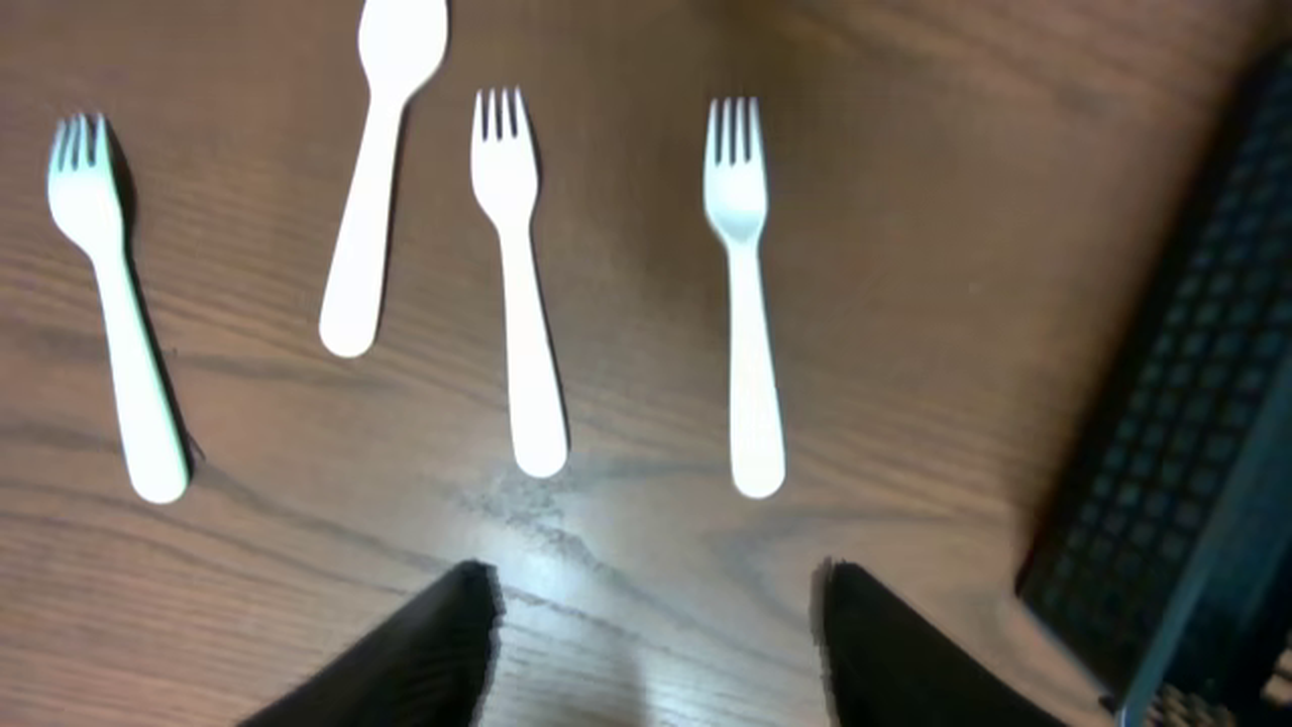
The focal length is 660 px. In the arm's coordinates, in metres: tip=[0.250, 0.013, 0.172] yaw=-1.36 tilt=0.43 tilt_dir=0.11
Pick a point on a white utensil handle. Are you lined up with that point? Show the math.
White utensil handle: pixel (756, 406)
Spot straight below the gripper: (630, 431)
Offset right in the image ≈ 0.053 m
Offset up in the image ≈ 0.011 m
Image right, in the arm's axes = (cos(yaw), sin(yaw)) = (cos(-1.36), sin(-1.36)) = (0.209, -0.978)
Image up, in the arm's axes = (-sin(yaw), cos(yaw)) = (0.978, 0.209)
Move = offset right × image right + offset up × image up = 0.053 × (0.209, -0.978) + 0.011 × (0.978, 0.209) = (0.022, -0.050) m
Target = tip + move = (0.250, 0.013) + (0.022, -0.050) = (0.272, -0.037) m
Length of the move = √(0.022² + (-0.050)²) = 0.055 m
Lined up (within 0.02 m)? 0.055 ≥ 0.02, so no
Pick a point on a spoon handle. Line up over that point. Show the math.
Spoon handle: pixel (356, 279)
Spot straight below the gripper: (630, 431)
Offset right in the image ≈ -0.112 m
Offset up in the image ≈ 0.063 m
Image right, in the arm's axes = (cos(yaw), sin(yaw)) = (cos(-1.36), sin(-1.36)) = (0.209, -0.978)
Image up, in the arm's axes = (-sin(yaw), cos(yaw)) = (0.978, 0.209)
Move = offset right × image right + offset up × image up = -0.112 × (0.209, -0.978) + 0.063 × (0.978, 0.209) = (0.038, 0.123) m
Target = tip + move = (0.250, 0.013) + (0.038, 0.123) = (0.288, 0.136) m
Length of the move = √(0.038² + 0.123²) = 0.129 m
Lined up already (within 0.02 m)? 0.129 ≥ 0.02, so no
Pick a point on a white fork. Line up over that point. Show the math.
White fork: pixel (83, 188)
Spot straight below the gripper: (630, 431)
Offset right in the image ≈ -0.215 m
Offset up in the image ≈ 0.097 m
Image right, in the arm's axes = (cos(yaw), sin(yaw)) = (cos(-1.36), sin(-1.36)) = (0.209, -0.978)
Image up, in the arm's axes = (-sin(yaw), cos(yaw)) = (0.978, 0.209)
Move = offset right × image right + offset up × image up = -0.215 × (0.209, -0.978) + 0.097 × (0.978, 0.209) = (0.050, 0.231) m
Target = tip + move = (0.250, 0.013) + (0.050, 0.231) = (0.300, 0.244) m
Length of the move = √(0.050² + 0.231²) = 0.236 m
Lined up already (within 0.02 m)? 0.236 ≥ 0.02, so no
